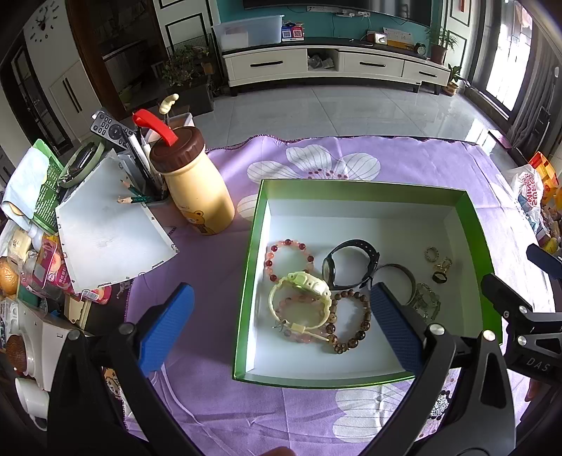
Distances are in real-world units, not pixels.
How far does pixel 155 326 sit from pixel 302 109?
145.8 centimetres

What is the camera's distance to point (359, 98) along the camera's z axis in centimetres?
134.8

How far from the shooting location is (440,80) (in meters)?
1.283

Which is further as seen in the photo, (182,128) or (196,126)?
(196,126)

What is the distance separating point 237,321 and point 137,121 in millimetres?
227

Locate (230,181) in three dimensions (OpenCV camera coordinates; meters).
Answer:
(-0.084, -0.067, 0.345)

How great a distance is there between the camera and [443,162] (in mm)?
341

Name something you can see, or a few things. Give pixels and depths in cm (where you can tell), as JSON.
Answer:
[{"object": "white sheet", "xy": [109, 232], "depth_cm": 22.4}, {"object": "black watch", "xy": [351, 261], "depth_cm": 25.2}, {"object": "green box", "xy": [365, 186], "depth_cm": 23.1}, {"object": "metal bangle", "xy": [404, 277]}, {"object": "pencil holder", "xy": [144, 182], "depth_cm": 25.9}, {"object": "cream watch", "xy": [306, 288], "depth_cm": 20.4}]

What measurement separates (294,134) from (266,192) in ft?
3.273

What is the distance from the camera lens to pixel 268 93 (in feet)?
4.785

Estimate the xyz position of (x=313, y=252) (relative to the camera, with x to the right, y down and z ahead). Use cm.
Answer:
(4.0, 3.7, 26.3)

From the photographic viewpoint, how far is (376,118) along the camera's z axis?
1.200 m

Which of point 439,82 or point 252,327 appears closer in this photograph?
point 252,327

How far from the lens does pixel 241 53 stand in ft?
3.784

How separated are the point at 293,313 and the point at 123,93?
119.67 inches

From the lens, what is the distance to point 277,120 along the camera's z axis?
1.223m

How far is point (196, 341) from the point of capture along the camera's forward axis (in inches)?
8.33
